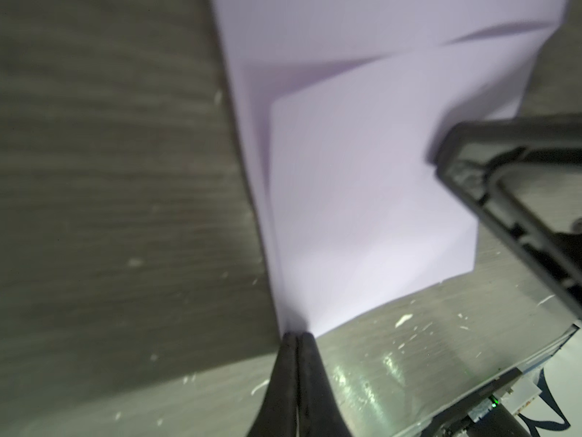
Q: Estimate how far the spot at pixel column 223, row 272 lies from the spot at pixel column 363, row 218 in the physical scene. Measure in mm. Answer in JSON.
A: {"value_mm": 45}
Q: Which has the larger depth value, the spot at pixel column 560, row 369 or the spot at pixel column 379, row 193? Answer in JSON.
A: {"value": "spot at pixel column 560, row 369"}
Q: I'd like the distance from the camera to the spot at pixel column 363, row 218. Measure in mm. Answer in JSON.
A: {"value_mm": 78}
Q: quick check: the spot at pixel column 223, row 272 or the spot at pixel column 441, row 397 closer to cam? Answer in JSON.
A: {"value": "spot at pixel column 223, row 272"}
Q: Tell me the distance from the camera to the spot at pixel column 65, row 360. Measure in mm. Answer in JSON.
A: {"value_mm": 63}
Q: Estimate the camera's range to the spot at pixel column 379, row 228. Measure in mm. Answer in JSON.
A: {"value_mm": 83}
